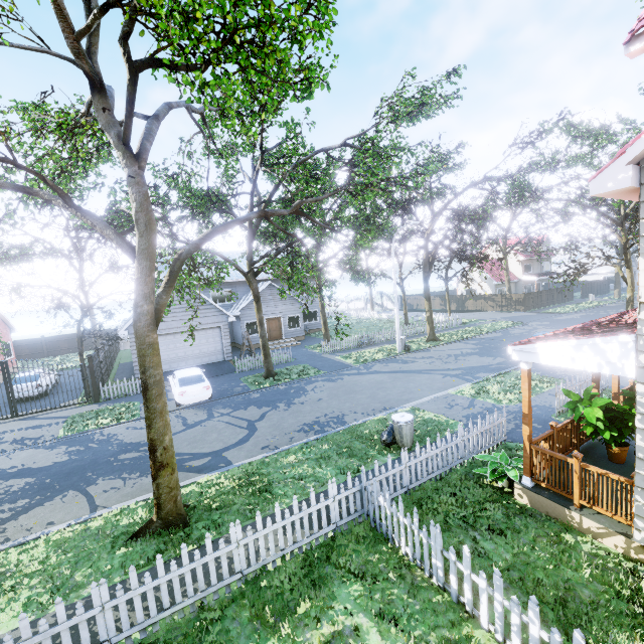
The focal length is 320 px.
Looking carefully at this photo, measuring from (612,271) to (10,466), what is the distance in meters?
70.3

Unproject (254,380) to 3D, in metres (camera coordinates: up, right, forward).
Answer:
(-3.49, -4.03, 19.11)

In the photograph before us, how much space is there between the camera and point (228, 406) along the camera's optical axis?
50.6ft

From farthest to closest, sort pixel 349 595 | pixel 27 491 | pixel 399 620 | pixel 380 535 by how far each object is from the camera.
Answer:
pixel 27 491
pixel 380 535
pixel 349 595
pixel 399 620

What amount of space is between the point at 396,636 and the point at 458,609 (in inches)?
41.5

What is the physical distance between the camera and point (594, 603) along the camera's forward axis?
189 inches

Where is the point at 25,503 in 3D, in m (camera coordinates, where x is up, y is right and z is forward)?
(-5.11, -8.34, 9.06)

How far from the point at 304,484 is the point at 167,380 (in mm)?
14382

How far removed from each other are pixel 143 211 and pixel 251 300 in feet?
71.1

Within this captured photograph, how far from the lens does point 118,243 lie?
276 inches

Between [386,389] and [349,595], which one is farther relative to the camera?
[386,389]

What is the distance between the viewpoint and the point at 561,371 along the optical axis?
51.2ft

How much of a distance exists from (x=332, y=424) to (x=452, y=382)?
695cm

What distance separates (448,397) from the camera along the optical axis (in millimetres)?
13859

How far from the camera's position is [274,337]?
2962cm

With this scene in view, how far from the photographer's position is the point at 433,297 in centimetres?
4966

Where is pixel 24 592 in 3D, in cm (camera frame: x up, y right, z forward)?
(-511, -563, 609)

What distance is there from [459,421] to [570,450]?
3.78 m

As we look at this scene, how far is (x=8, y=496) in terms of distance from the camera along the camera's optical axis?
31.1 ft

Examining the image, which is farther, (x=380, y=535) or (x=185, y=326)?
(x=185, y=326)

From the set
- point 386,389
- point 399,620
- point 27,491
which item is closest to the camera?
point 399,620

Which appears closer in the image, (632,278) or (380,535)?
(380,535)

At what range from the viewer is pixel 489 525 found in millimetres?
6332
